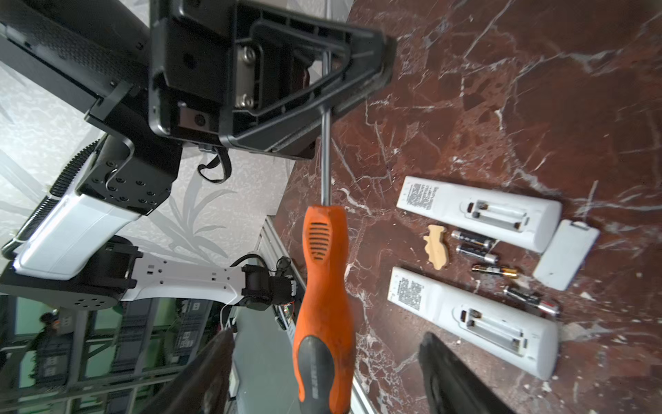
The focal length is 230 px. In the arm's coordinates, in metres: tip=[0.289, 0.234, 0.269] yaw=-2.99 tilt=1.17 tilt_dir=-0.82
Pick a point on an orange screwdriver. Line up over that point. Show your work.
Orange screwdriver: at (324, 273)
Spot straight below the gripper: (339, 340)
Error right in the picture ≈ 0.000 m
Error up in the picture ≈ 0.025 m
Picture right, in the arm's axes = (cos(yaw), sin(yaw)) = (cos(-2.99), sin(-2.99)) = (-0.989, -0.151)
Picture up, in the arm's axes = (-sin(yaw), cos(yaw)) = (0.151, -0.989)
Move = error right · picture right + error up · picture up = 0.000 · (-0.989, -0.151) + 0.025 · (0.151, -0.989) = (0.004, -0.025) m
Goal = tip + move = (0.289, 0.234) + (0.004, -0.025) = (0.293, 0.209) m
Length of the move = √(0.004² + (-0.025)²) = 0.025 m
Lined up before the move (within 0.02 m)? 0.025 ≥ 0.02, so no
